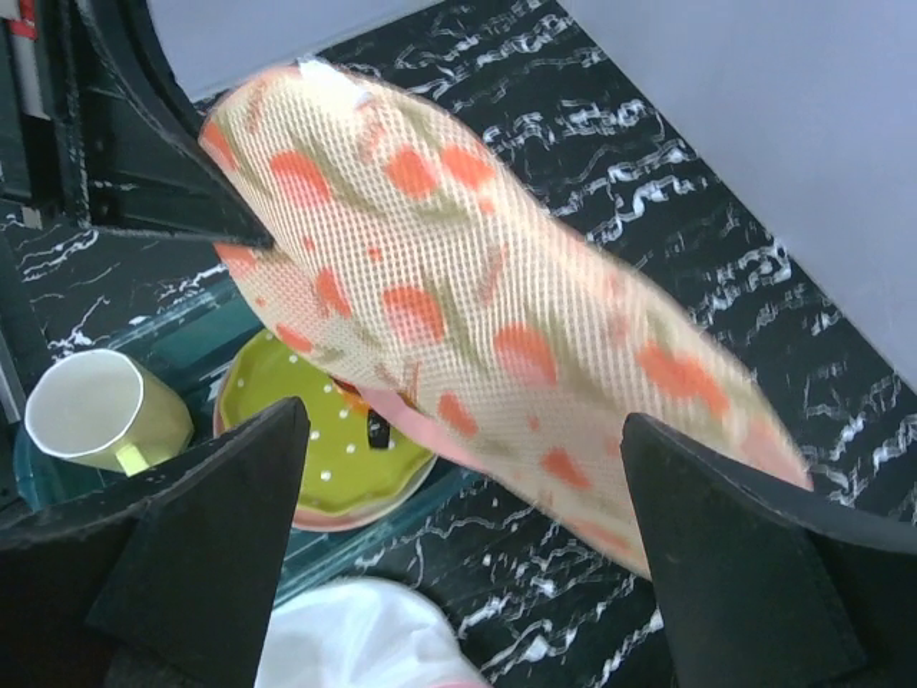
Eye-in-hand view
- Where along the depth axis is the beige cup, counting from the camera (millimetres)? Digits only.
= 420
